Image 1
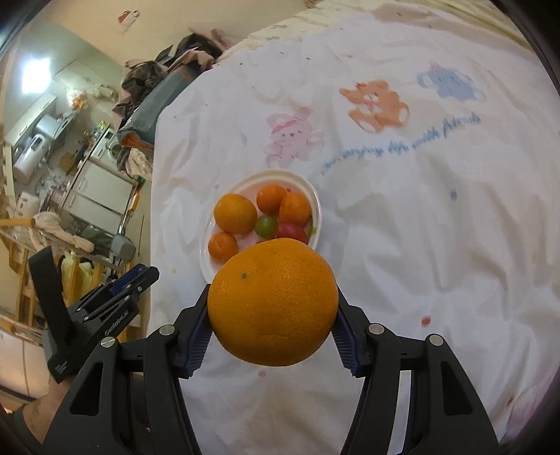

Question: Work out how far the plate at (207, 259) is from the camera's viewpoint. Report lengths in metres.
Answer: around 0.318 metres

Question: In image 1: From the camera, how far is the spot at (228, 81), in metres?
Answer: around 0.557 metres

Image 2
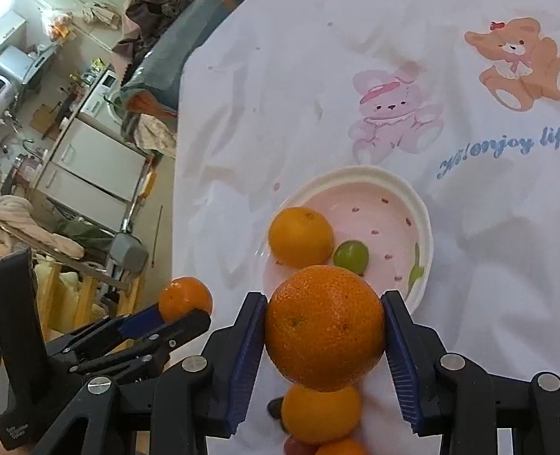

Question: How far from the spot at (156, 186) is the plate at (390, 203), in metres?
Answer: around 2.288 metres

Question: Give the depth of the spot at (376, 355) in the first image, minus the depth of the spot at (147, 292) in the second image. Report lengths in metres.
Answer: -1.677 metres

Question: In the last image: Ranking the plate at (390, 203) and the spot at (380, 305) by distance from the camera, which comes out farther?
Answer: the plate at (390, 203)

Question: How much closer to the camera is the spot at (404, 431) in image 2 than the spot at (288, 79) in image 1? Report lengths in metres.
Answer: 0.223 metres

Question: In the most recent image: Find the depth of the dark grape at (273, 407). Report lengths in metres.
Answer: around 0.271 metres

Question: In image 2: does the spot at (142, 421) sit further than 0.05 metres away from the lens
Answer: yes

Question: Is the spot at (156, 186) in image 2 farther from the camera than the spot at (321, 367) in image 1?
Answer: yes

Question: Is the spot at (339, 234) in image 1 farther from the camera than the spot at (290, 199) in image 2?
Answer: no

